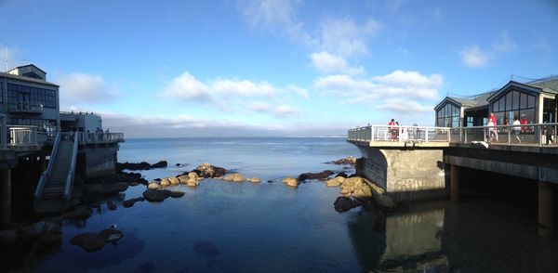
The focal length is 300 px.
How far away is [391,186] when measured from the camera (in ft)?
65.9

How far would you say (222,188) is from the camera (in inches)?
1202

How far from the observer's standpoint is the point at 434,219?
17.9m

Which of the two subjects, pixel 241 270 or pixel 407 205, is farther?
pixel 407 205

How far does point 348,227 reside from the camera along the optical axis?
1748 centimetres

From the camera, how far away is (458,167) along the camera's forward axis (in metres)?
20.3

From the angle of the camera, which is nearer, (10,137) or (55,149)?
(10,137)

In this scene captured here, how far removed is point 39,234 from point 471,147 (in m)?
24.6

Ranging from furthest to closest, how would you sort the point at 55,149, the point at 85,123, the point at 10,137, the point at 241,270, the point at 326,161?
1. the point at 326,161
2. the point at 85,123
3. the point at 55,149
4. the point at 10,137
5. the point at 241,270

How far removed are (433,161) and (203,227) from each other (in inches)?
620

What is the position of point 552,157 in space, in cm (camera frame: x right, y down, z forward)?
(1199, 92, 1324)

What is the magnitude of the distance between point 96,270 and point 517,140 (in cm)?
2118

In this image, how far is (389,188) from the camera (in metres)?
20.1

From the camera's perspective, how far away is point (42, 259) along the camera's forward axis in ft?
44.8

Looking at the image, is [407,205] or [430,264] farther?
[407,205]

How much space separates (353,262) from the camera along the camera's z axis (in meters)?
13.2

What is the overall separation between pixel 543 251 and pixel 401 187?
318 inches

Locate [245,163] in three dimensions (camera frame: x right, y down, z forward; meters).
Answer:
(-6.49, 5.39, 59.47)

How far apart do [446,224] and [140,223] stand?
1827cm

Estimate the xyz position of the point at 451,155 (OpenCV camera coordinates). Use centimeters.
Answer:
(1153, 127, 2022)

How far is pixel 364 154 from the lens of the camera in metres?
27.2

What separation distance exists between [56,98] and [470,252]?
39234 millimetres

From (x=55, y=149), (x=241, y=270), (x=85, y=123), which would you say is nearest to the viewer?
(x=241, y=270)
